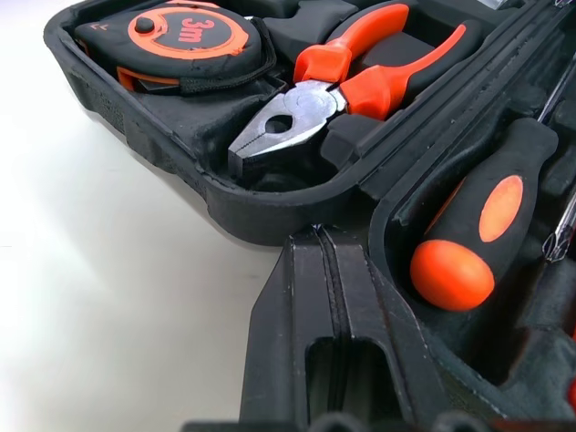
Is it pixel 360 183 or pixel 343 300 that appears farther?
pixel 360 183

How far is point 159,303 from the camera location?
10.4cm

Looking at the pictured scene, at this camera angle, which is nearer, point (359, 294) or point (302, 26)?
point (359, 294)

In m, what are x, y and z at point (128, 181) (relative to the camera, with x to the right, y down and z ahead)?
(-0.057, -0.012, 0.128)

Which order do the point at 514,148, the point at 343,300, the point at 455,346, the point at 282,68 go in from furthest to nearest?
1. the point at 282,68
2. the point at 514,148
3. the point at 455,346
4. the point at 343,300

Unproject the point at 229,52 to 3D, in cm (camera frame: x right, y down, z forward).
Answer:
(-1.9, -5.4, 11.9)

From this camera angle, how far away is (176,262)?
4.38 inches

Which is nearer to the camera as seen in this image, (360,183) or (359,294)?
(359,294)

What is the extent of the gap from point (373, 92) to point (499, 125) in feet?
0.150

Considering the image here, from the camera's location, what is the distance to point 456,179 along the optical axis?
103 mm

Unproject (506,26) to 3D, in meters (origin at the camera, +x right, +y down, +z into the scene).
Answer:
(0.085, -0.073, 0.139)

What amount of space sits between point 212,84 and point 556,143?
115 mm

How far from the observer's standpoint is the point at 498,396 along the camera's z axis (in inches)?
2.58

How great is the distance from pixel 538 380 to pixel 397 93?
0.294 ft

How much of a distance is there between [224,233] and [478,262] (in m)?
0.074

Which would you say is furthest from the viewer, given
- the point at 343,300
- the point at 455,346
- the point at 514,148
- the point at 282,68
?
the point at 282,68

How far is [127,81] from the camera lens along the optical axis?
11.5cm

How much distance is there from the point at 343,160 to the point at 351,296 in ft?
0.149

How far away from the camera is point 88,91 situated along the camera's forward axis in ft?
0.392

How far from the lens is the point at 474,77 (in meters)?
0.121

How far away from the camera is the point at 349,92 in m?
0.112

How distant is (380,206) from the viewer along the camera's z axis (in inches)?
3.37

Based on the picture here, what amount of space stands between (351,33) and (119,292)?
12.6cm
